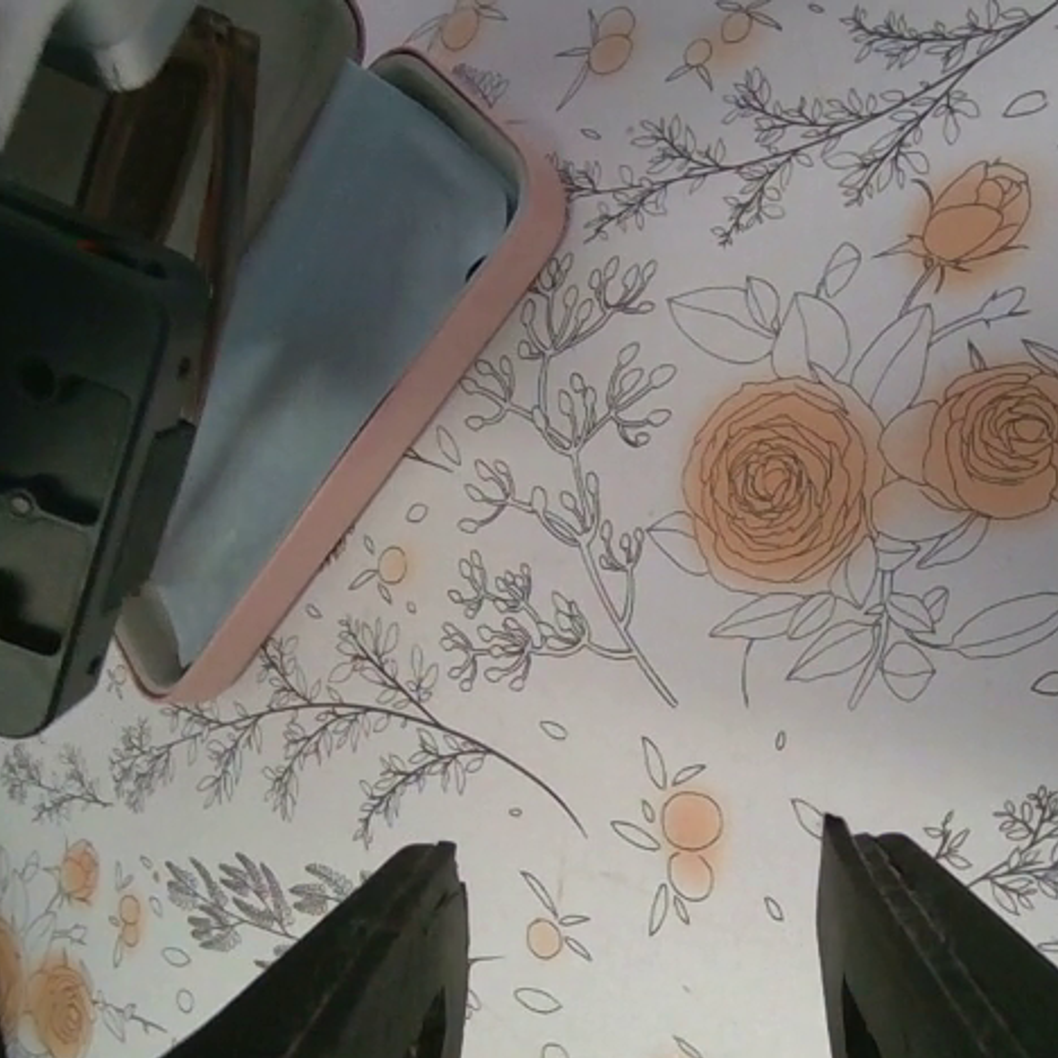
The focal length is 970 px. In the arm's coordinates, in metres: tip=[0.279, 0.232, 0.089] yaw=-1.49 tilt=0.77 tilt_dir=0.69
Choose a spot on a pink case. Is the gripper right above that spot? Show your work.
Pink case: at (487, 299)
Where the gripper would land: (896, 819)
Offset right in the image ≈ -0.080 m
Offset up in the image ≈ 0.106 m
Image right, in the arm's axes = (cos(yaw), sin(yaw)) = (cos(-1.49), sin(-1.49)) = (0.081, -0.997)
Image up, in the arm's axes = (-sin(yaw), cos(yaw)) = (0.997, 0.081)
Move = offset right × image right + offset up × image up = -0.080 × (0.081, -0.997) + 0.106 × (0.997, 0.081) = (0.099, 0.088) m
Target = tip + move = (0.279, 0.232) + (0.099, 0.088) = (0.378, 0.320) m
Length of the move = √(0.099² + 0.088²) = 0.132 m
Lined up (within 0.02 m)? 0.132 ≥ 0.02, so no
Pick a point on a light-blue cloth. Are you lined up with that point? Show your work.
Light-blue cloth: at (367, 249)
Where the gripper would land: (896, 819)
Offset right in the image ≈ -0.119 m
Offset up in the image ≈ 0.128 m
Image right, in the arm's axes = (cos(yaw), sin(yaw)) = (cos(-1.49), sin(-1.49)) = (0.081, -0.997)
Image up, in the arm's axes = (-sin(yaw), cos(yaw)) = (0.997, 0.081)
Move = offset right × image right + offset up × image up = -0.119 × (0.081, -0.997) + 0.128 × (0.997, 0.081) = (0.118, 0.129) m
Target = tip + move = (0.279, 0.232) + (0.118, 0.129) = (0.397, 0.361) m
Length of the move = √(0.118² + 0.129²) = 0.175 m
Lined up (within 0.02 m)? 0.175 ≥ 0.02, so no
